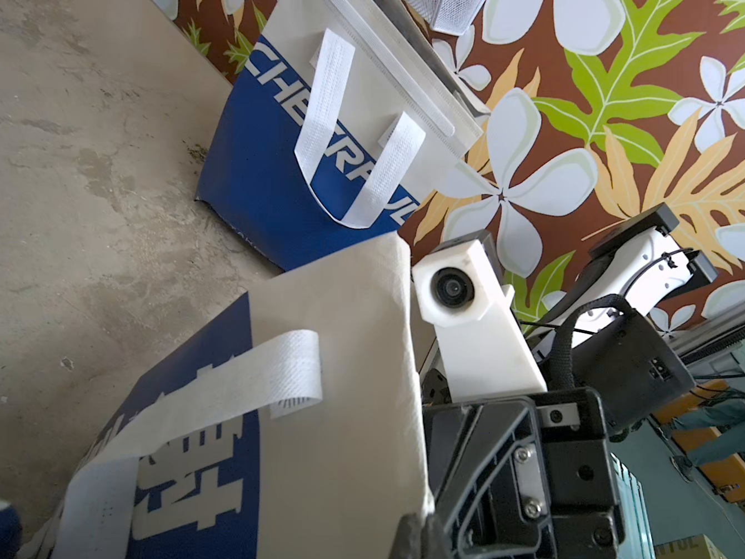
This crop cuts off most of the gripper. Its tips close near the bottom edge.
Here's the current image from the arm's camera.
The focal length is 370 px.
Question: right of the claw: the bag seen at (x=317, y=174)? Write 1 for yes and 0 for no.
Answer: 0

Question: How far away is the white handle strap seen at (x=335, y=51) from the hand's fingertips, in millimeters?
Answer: about 342 millimeters

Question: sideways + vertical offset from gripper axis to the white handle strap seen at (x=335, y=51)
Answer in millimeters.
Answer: 71 millimeters to the left; 138 millimeters up

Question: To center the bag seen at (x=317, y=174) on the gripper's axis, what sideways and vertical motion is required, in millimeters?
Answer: 101 millimeters to the left; 49 millimeters up

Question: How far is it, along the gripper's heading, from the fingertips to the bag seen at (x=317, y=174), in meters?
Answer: about 0.319 meters

